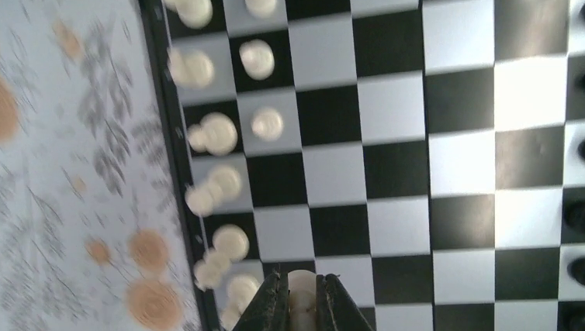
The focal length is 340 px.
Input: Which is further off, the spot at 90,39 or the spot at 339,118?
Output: the spot at 90,39
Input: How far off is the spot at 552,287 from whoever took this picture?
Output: 6.9 in
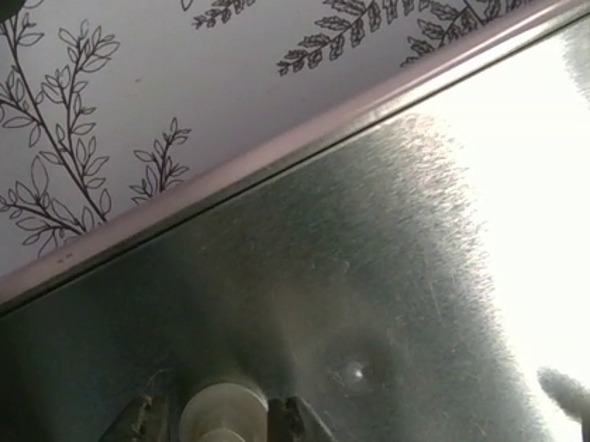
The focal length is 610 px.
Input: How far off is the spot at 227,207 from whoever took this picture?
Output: 4.3 in
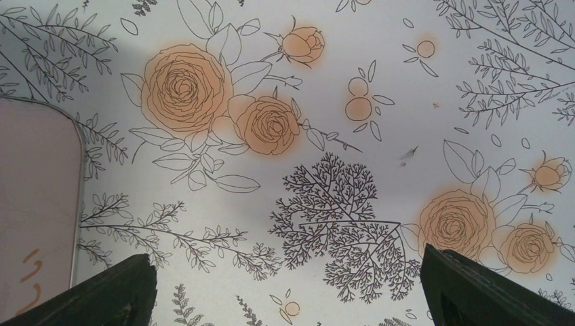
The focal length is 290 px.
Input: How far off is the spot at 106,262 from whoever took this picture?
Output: 5.4 in
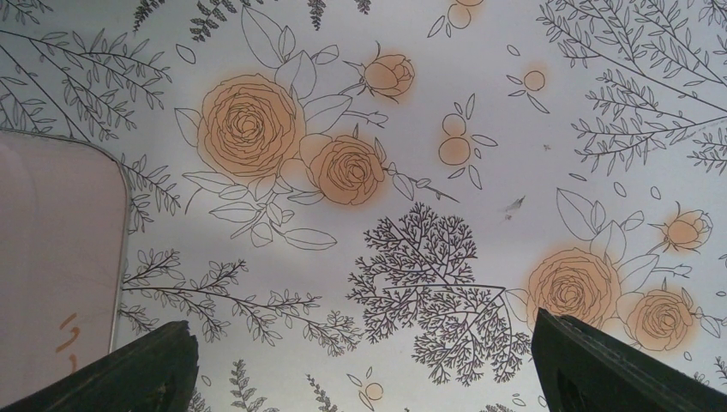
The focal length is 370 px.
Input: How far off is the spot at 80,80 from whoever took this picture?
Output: 5.4 in
